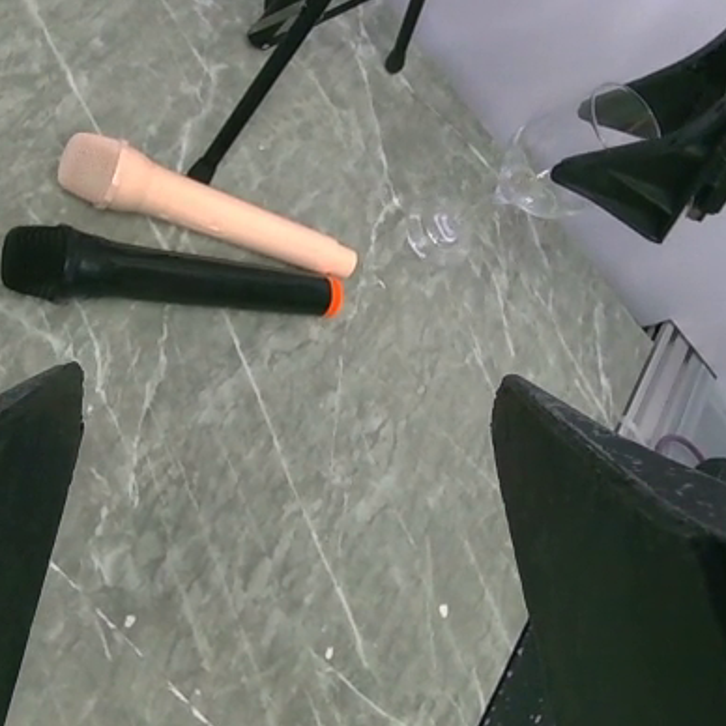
Operator: If something struck the black microphone near (62, 262) on its right as seen in the photo, would the black microphone near (62, 262) move toward the edge or the middle of the frame?
Robot: the edge
Operator: If the next step is backing off from the black microphone near (62, 262), which way, right or left in the camera image, should the gripper head?
Robot: right
